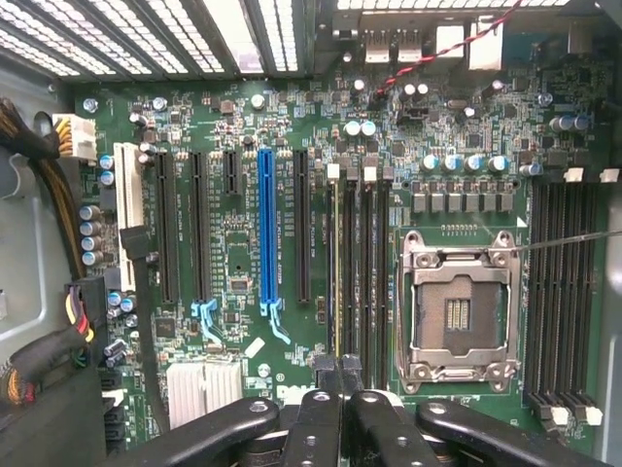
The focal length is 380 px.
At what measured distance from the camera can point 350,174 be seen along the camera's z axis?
0.213 m

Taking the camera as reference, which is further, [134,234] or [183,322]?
[183,322]

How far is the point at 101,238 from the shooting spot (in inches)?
9.28

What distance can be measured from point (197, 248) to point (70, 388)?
9.7cm

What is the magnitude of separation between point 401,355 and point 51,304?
0.210 metres

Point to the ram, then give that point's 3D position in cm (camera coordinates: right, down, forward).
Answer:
(336, 272), at (1.6, 2.1, 23.4)

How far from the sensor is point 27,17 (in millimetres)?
149

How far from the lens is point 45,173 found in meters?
0.206

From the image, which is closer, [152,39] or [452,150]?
[152,39]

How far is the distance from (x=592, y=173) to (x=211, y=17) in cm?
21.5

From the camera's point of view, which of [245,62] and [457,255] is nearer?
[245,62]

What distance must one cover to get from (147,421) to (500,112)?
0.295 metres

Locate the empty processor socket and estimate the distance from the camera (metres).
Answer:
(457, 311), 0.237 metres

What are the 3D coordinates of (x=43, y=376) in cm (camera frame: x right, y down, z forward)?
(-12.6, 6.5, 17.9)

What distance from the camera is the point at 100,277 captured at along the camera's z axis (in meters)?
0.234

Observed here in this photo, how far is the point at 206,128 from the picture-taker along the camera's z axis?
230mm

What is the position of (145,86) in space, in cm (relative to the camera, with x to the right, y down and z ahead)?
(-9.9, -9.1, 22.7)

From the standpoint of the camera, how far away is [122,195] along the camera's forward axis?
0.219 m

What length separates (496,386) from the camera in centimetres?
24.4
